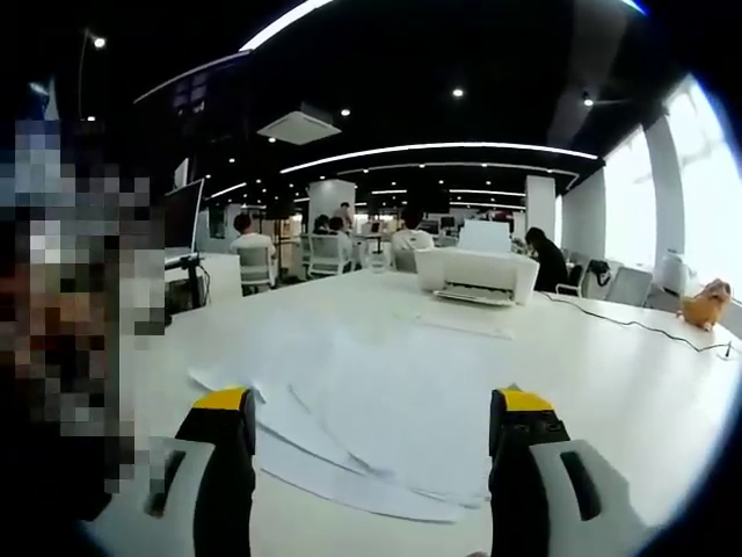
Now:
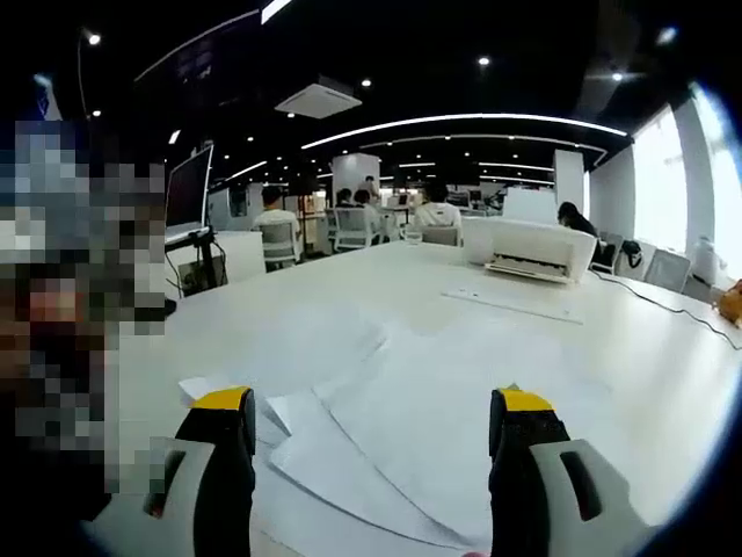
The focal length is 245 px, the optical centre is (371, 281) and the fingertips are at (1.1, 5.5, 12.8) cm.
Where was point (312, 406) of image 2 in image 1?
[294, 409]
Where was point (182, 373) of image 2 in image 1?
[181, 378]
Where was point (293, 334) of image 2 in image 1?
[271, 346]
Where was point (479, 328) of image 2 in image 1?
[428, 347]
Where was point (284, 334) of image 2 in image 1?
[263, 346]
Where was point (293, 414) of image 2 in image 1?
[277, 418]
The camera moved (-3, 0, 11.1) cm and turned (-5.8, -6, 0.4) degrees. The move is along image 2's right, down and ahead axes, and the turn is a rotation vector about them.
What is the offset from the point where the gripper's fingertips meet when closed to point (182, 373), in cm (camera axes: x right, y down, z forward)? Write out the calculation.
In image 1: (181, 378)
Lens distortion: too large to triangulate
Depth ≈ 20.8 cm
Right of the camera ≈ -22.2 cm
Down from the camera ≈ 10.7 cm
From the fingertips = (right, down, depth) - fingertips = (-22.2, 10.7, 20.8) - (1.1, 5.5, 12.8) = (-23.3, 5.2, 8.0) cm
Between the fingers? no
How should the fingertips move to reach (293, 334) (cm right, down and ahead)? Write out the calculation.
In image 1: (271, 346)
Lens distortion: too large to triangulate
Depth ≈ 31.7 cm
Right of the camera ≈ -10.7 cm
Down from the camera ≈ 7.2 cm
From the fingertips = (right, down, depth) - fingertips = (-10.7, 7.2, 31.7) - (1.1, 5.5, 12.8) = (-11.8, 1.7, 18.9) cm
Between the fingers? no
